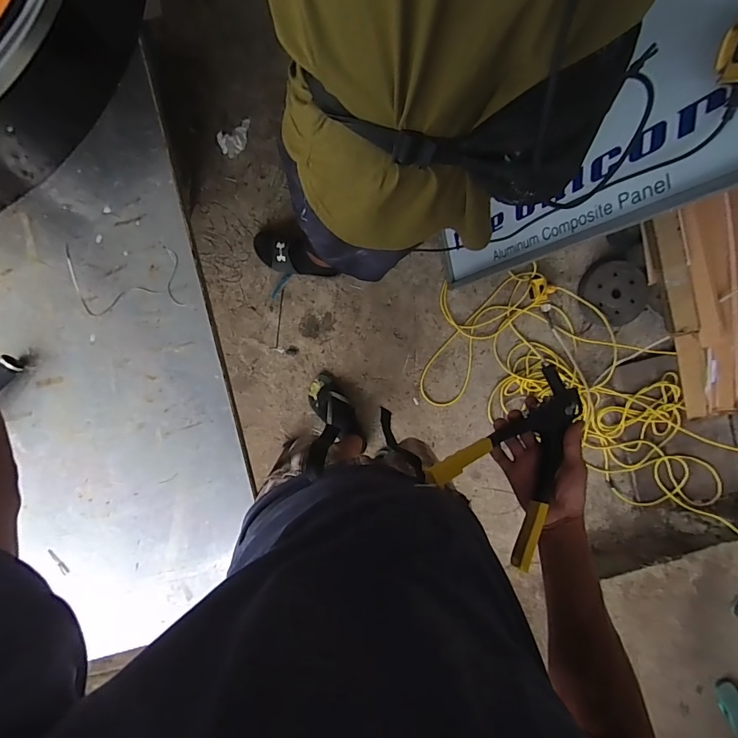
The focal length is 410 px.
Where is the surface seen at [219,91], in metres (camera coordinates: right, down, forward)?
(-0.452, -0.841, 1.245)

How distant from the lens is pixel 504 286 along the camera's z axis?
1.38 meters

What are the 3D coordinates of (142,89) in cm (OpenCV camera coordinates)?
(-31.5, -38.9, 57.4)

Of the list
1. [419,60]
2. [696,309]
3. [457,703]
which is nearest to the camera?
[457,703]

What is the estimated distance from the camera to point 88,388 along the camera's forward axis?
0.59 metres

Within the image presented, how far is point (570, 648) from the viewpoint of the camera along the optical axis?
429 mm

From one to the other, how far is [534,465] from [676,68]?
692 mm

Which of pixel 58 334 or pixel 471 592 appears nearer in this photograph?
pixel 471 592

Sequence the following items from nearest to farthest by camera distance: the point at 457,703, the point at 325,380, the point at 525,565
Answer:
the point at 457,703 → the point at 525,565 → the point at 325,380

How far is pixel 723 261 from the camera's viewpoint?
991 millimetres

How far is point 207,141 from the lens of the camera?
50.72 inches

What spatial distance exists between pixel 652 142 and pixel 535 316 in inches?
27.72

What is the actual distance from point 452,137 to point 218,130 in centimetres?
118.7

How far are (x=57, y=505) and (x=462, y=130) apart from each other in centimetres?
71.0

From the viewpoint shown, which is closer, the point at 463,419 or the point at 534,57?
the point at 534,57

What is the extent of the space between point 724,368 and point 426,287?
84.9 centimetres

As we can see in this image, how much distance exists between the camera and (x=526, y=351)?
1.40 m

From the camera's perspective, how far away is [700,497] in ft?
4.79

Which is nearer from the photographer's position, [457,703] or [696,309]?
[457,703]

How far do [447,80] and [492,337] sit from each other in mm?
1154

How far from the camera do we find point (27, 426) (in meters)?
0.58

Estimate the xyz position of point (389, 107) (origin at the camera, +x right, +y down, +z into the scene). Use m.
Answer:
(0.017, -0.209, 0.329)

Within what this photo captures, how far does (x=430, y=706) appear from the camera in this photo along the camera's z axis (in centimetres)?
21.3
